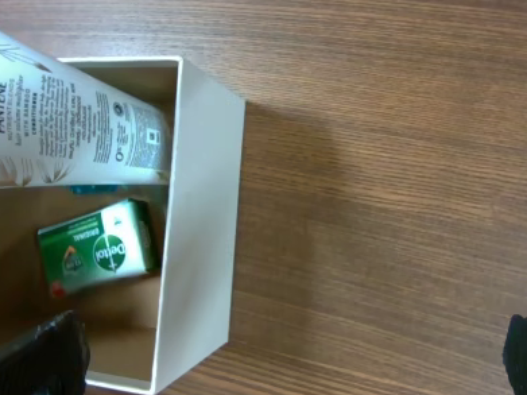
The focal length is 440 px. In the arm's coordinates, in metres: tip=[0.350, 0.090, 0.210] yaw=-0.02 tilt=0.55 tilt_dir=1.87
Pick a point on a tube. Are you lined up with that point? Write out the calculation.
Tube: pixel (2, 120)
Spot straight below the gripper: (367, 251)
Error right in the picture ≈ -0.137 m
Error up in the picture ≈ 0.063 m
Picture right, in the arm's axes = (cos(yaw), sin(yaw)) = (cos(-0.02), sin(-0.02)) = (1.000, -0.020)
Picture up, in the arm's axes = (-sin(yaw), cos(yaw)) = (0.020, 1.000)
Move = error right × picture right + error up × picture up = -0.137 × (1.000, -0.020) + 0.063 × (0.020, 1.000) = (-0.136, 0.066) m
Target = tip + move = (0.350, 0.090) + (-0.136, 0.066) = (0.214, 0.156) m
Distance to move = √((-0.136)² + 0.066²) = 0.151 m
Lined up (within 0.02 m)? 0.151 ≥ 0.02, so no
